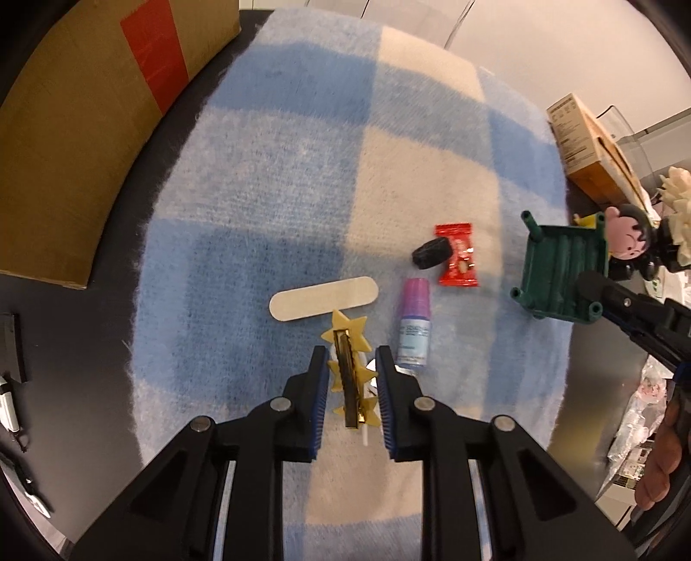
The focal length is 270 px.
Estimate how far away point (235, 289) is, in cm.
14.2
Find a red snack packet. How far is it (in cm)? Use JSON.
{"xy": [459, 273], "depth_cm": 16.7}
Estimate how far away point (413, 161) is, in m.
0.180
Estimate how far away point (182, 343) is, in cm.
13.1
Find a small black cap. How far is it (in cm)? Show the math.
Location: (437, 250)
Edges: (413, 263), (450, 244)
Apparent span = sqrt((450 - 413)^2 + (263 - 244)^2) = 42 px
Physical span ≈ 2.6 cm
Depth = focal length * physical span / apparent span = 270 * 2.6 / 42 = 16.7 cm
